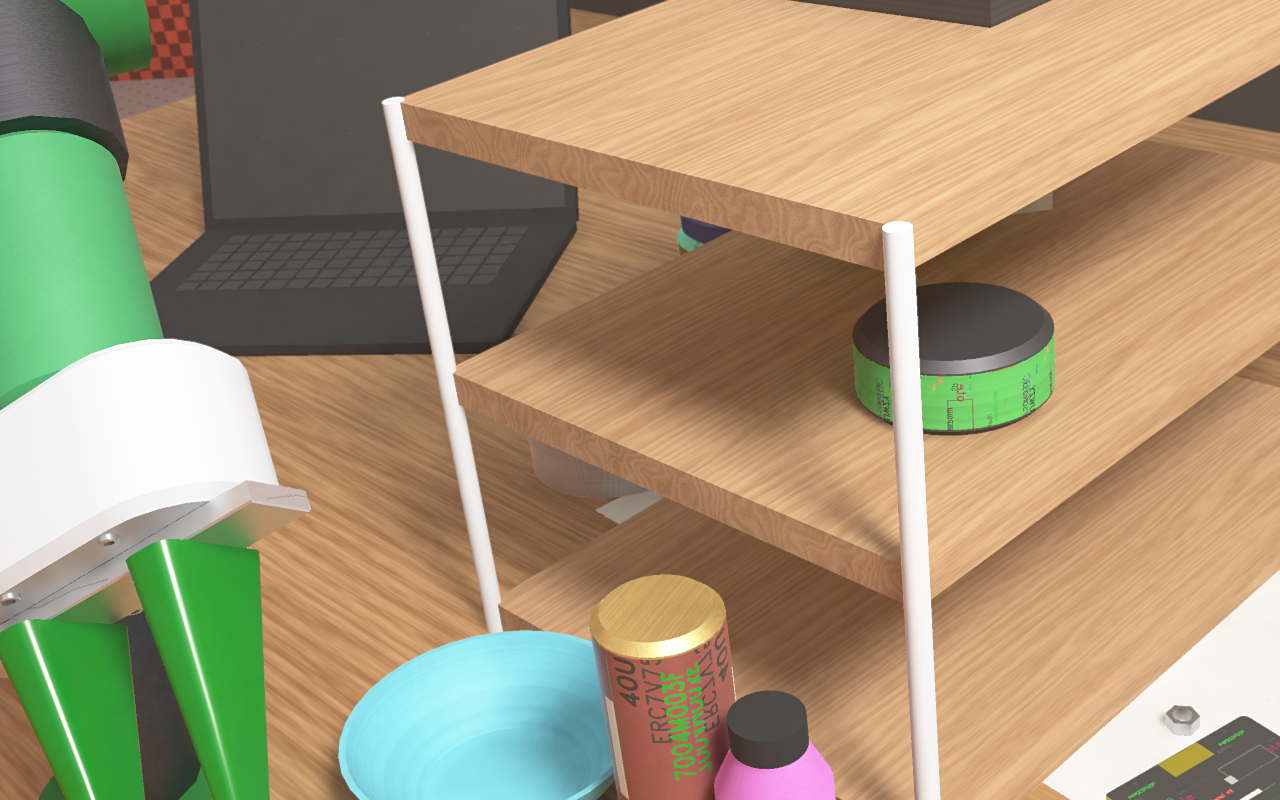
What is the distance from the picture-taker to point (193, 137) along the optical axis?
172.2cm

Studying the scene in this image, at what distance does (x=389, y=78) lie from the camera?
1378 mm

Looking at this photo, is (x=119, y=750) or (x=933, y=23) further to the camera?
(x=933, y=23)

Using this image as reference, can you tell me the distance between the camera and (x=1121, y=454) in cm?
69.5

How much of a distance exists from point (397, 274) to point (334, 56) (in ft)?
0.724

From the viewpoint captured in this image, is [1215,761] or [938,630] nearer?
[1215,761]

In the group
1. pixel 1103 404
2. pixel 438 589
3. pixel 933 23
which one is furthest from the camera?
pixel 438 589

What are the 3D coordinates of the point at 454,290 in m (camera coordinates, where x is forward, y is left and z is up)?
(1.254, 0.140, 0.082)

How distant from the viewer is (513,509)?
3.229 feet

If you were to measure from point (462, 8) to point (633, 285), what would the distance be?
56.7cm

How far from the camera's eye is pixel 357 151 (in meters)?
1.393

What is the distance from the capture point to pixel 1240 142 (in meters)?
1.359

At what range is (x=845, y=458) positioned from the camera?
27.09 inches

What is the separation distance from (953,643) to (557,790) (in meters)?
0.200

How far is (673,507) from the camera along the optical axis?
0.931 metres

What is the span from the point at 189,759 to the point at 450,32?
0.776 meters

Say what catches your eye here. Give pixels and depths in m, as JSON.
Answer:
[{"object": "laptop", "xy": [333, 186], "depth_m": 1.403}, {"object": "can", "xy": [963, 357], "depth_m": 0.679}]

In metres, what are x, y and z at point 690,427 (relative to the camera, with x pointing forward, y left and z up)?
(0.728, -0.022, -0.012)
